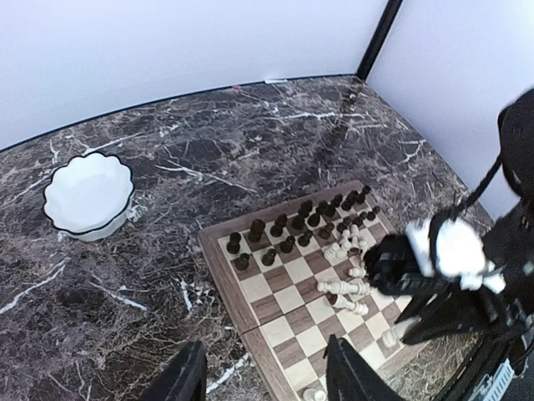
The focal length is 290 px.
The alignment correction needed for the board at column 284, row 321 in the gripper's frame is 3 centimetres to the right and 17 centimetres down.
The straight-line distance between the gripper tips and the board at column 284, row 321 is 24 centimetres.
